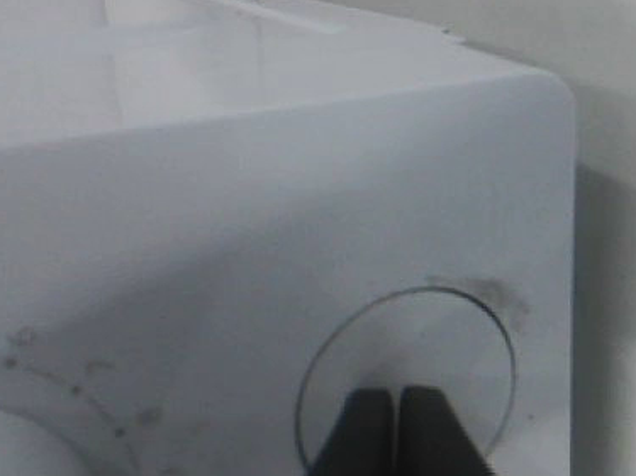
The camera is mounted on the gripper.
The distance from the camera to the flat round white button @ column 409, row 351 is 12 cm.
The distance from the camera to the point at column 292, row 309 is 12 cm.
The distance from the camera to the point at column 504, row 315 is 13 cm.
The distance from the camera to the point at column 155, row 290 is 11 cm.
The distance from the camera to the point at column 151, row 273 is 11 cm.
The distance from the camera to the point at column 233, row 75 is 13 cm.
